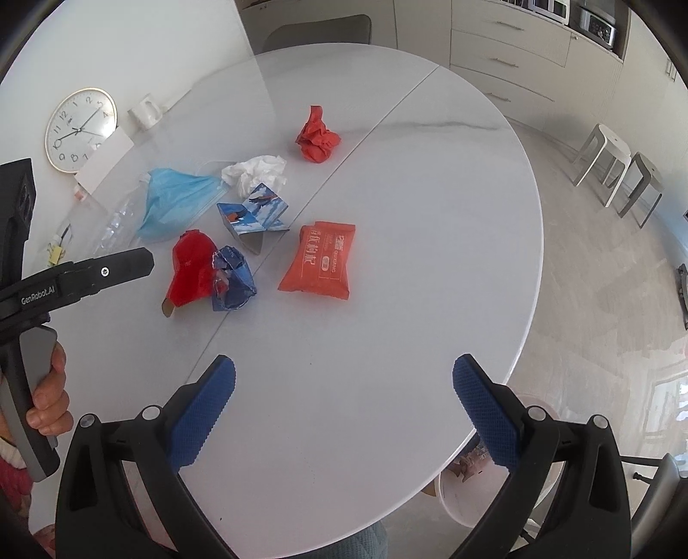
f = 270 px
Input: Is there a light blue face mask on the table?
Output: Yes, there is.
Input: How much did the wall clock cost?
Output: The photo doesn't show what the clock cost, so I can't tell.
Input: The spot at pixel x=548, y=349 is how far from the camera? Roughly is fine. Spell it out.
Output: Eighty centimetres
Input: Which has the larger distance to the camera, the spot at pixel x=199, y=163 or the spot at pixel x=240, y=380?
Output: The spot at pixel x=199, y=163
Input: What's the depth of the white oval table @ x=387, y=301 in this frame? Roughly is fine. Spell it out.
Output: Twenty-one centimetres
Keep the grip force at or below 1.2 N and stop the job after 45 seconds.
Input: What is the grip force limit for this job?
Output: The grip force limit is 1.2 N.
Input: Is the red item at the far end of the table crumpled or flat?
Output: Crumpled
